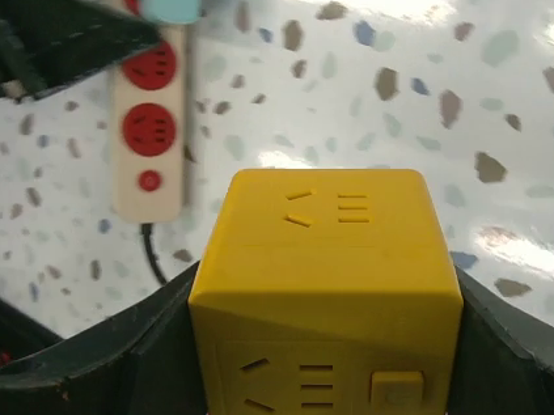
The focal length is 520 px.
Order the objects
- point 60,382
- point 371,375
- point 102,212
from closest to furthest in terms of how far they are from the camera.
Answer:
point 60,382
point 371,375
point 102,212

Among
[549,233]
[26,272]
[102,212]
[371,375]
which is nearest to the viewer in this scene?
[371,375]

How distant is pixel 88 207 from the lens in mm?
468

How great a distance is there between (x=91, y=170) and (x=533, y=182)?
0.35 meters

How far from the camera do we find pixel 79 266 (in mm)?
490

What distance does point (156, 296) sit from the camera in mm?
116

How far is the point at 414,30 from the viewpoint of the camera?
28.5 centimetres

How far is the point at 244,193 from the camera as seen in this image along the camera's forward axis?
0.478 ft

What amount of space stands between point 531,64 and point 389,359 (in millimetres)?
210

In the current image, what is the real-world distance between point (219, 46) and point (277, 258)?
27.7cm

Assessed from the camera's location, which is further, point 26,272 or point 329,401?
point 26,272

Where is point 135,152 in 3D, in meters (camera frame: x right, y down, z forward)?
(-0.096, -0.038, 0.366)

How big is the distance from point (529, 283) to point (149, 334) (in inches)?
9.55

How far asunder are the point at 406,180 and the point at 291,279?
0.06 m

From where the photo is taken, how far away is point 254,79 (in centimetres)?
35.0

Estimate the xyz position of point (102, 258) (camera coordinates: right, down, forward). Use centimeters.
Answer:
(-15.1, 4.5, 46.9)

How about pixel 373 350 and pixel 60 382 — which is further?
pixel 373 350

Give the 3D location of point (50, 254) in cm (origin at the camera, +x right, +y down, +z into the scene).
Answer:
(-21.3, 4.5, 51.1)

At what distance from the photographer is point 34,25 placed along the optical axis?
30.8cm

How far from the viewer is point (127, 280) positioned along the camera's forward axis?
457mm

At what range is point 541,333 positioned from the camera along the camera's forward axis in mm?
86

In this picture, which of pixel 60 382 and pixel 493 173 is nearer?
pixel 60 382
